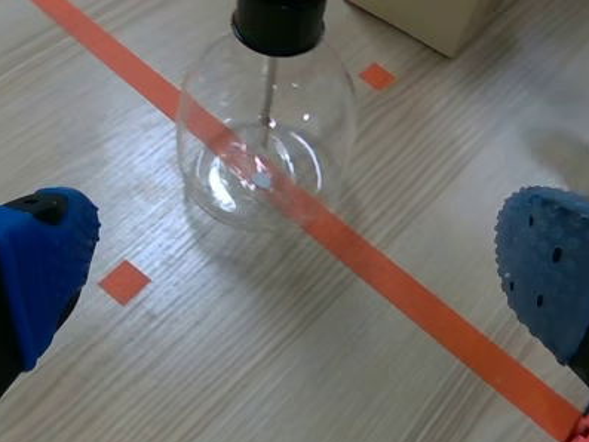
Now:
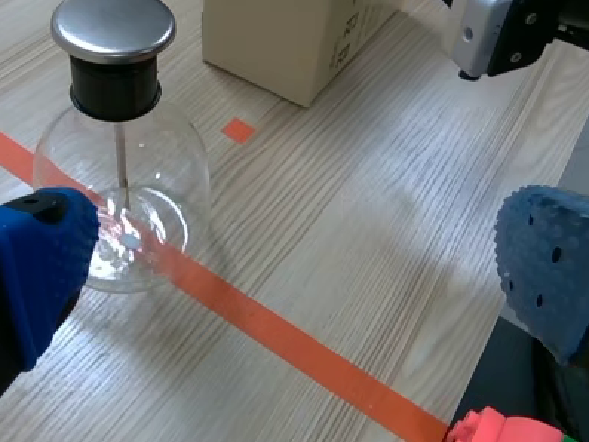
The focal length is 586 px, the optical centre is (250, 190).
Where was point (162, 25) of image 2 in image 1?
out of view
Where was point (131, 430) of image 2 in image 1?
[253, 367]
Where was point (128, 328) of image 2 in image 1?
[255, 267]
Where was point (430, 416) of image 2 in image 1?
[563, 399]
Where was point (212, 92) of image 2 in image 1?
[352, 33]
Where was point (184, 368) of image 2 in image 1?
[309, 314]
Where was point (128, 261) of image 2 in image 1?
[258, 200]
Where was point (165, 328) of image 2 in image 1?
[292, 271]
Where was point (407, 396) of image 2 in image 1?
[538, 375]
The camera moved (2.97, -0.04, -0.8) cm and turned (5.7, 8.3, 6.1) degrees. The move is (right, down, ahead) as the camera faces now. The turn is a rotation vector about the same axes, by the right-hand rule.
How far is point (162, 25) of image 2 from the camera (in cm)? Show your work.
Same point in image 1: out of view, so can't triangulate
Estimated depth ~ 23.7 cm
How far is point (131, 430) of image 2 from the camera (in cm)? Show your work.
Same point in image 1: (253, 367)
Lens distortion: small
With the camera's turn undone = (253, 367) rotated by (-5.7, -8.3, -6.1) degrees = (189, 438)
Parallax in x = 189 - 131 = 58 px
Pixels from centre = 189 - 250 = -61 px
Depth = (focal length * move right - pixels from centre * move ahead) / parallax = (586 * 2.97 - (-61) * (-0.8)) / 58 = (1740.42 - 48.8) / 58 = 1691.62 / 58 = 29.2 cm
